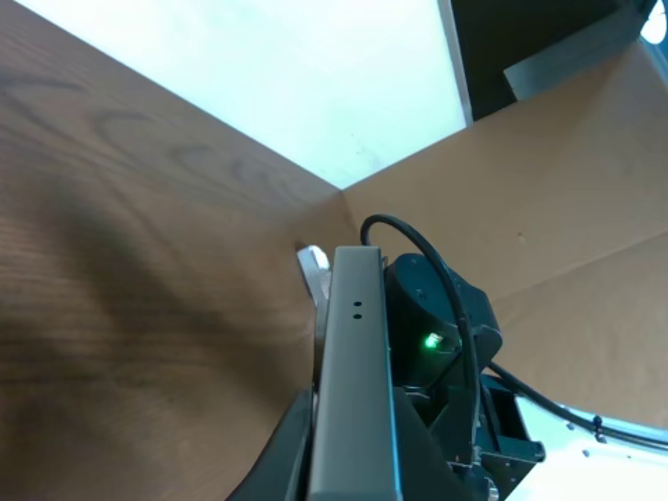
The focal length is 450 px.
[request] Is point (647,315) in front of point (397,208), as seen from the camera?
(A) No
(B) Yes
[reply] B
[request] what depth is point (184,203) at
(A) 36.3 cm
(B) 17.6 cm
(C) 52.1 cm
(D) 25.2 cm
[reply] C
[request] Does point (628,255) appear deeper in the image than point (553,420)?
(A) Yes
(B) No
[reply] A
[request] What depth would a depth sensor at the camera report for point (631,228)?
(A) 55.8 cm
(B) 89.1 cm
[reply] B
[request] 100 cm — is point (258,199) closer than that to the camera?
(A) No
(B) Yes
[reply] B
